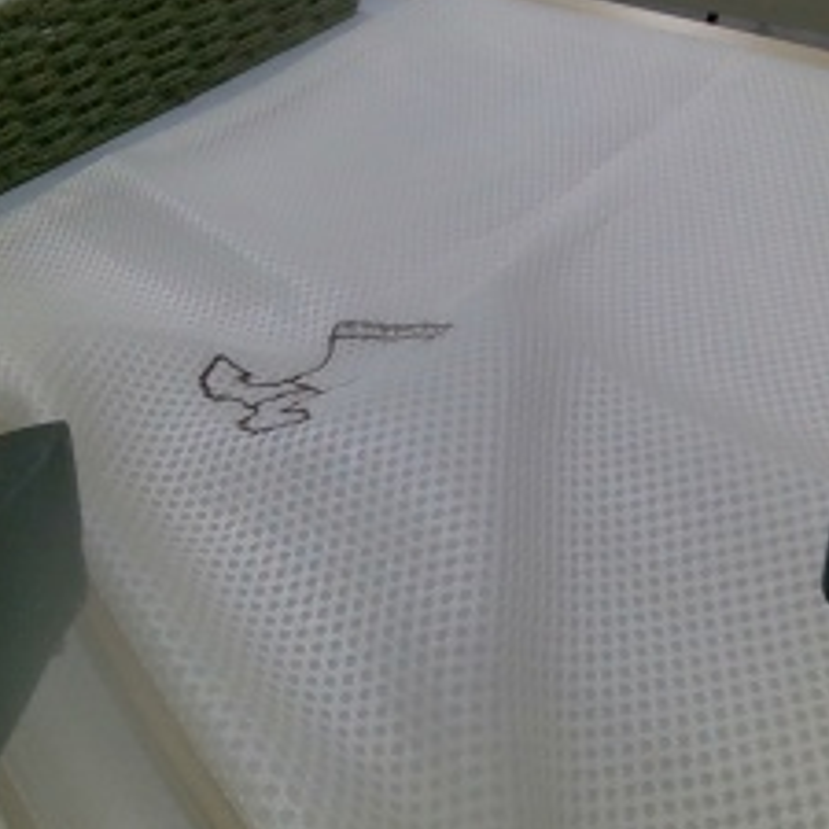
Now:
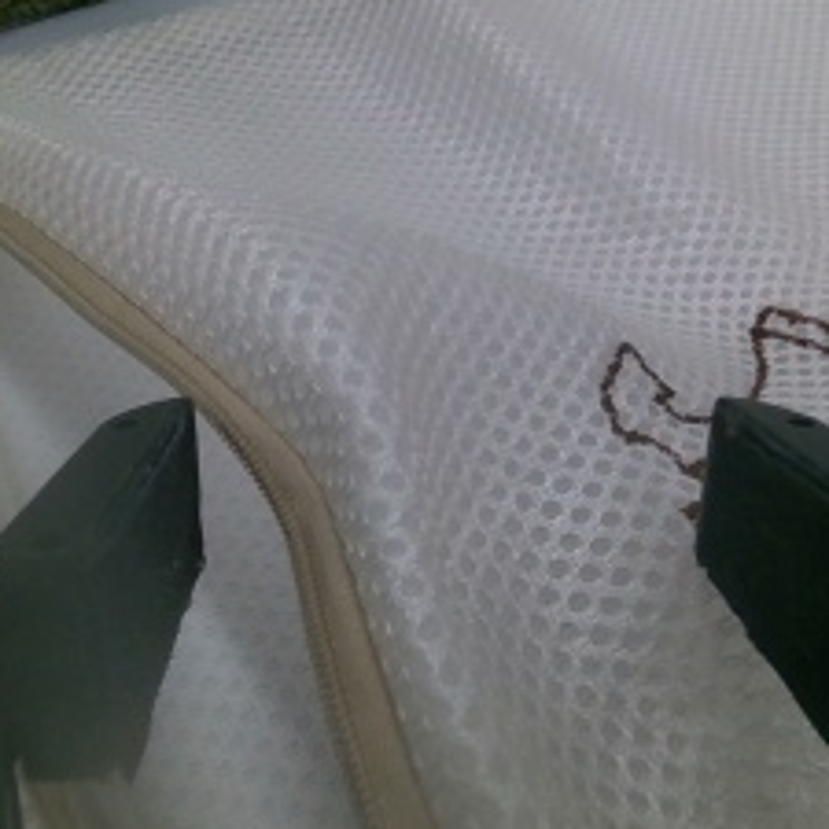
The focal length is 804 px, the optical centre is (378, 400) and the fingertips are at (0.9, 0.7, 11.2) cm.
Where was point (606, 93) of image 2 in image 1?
[244, 223]
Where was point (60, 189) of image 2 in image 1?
out of view
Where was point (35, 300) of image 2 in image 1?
out of view
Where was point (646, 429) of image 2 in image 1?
[227, 393]
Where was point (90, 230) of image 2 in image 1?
out of view
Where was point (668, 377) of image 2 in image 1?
[249, 367]
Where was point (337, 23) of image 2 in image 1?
[76, 216]
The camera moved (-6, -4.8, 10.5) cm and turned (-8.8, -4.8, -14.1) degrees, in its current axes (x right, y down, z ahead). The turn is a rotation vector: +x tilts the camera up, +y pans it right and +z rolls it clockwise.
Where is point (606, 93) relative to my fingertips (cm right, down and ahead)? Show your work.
In image 1: (244, 223)
Lens distortion: small
Corrected for the turn = (244, 223) rotated by (8.8, 4.8, 14.1) degrees = (371, 70)
Disparity in x = 371 - 606 = -235 px
Pixels from centre = 371 - 378 = -7 px
Depth = (focal length * move right - pixels from centre * move ahead) / disparity = (804 * (-6) - (-7) * 10.5) / (-235) = (-4824 - (-73.5)) / (-235) = -4750.5 / (-235) = 20.2 cm
Right of the camera = (x - centre x) * depth / focal length = (606 - 378) * 20.2 / 804 = 5.7 cm
Down from the camera = (y - centre y) * depth / focal length = (93 - 400) * 20.2 / 804 = -7.7 cm
Offset = (right, down, depth) - fingertips = (5.7, -7.7, 20.2) - (0.9, 0.7, 11.2) = (4.8, -8.4, 9.0) cm
Is that point where the fingertips would close? no
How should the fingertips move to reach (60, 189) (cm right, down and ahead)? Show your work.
In image 1: out of view, so can't triangulate
Depth ≈ 12.7 cm
Right of the camera = (x - centre x) * depth / focal length = (60 - 378) * 12.7 / 804 = -5.0 cm
Down from the camera = (y - centre y) * depth / focal length = (189 - 400) * 12.7 / 804 = -3.3 cm
Offset = (right, down, depth) - fingertips = (-5.0, -3.3, 12.7) - (0.9, 0.7, 11.2) = (-5.9, -4.0, 1.5) cm
Is that point where the fingertips would close? no
